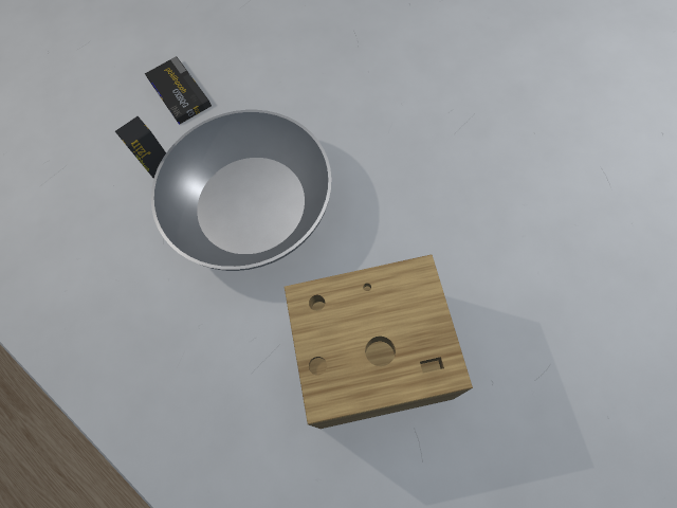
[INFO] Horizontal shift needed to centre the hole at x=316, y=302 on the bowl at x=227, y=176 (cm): 13
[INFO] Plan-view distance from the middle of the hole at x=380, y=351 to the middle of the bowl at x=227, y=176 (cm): 18
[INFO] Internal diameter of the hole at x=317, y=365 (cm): 1
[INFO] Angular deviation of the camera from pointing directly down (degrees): 22
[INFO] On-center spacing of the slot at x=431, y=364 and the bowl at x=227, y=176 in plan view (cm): 21
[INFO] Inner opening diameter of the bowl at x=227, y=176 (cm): 15
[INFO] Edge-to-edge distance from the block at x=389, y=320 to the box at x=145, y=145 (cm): 18
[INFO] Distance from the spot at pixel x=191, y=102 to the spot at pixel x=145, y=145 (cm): 10
